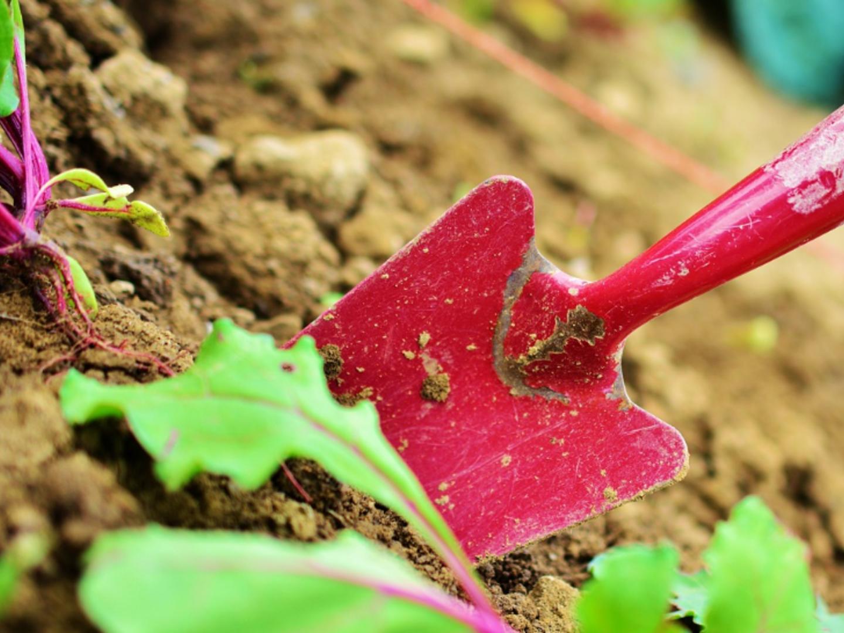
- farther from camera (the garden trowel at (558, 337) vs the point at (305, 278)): The point at (305, 278)
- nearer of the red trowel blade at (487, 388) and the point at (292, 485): The point at (292, 485)
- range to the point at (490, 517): 11 in
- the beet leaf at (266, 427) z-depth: 9 in
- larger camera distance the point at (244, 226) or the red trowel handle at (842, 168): The point at (244, 226)
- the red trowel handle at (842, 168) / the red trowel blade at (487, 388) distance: 5 in
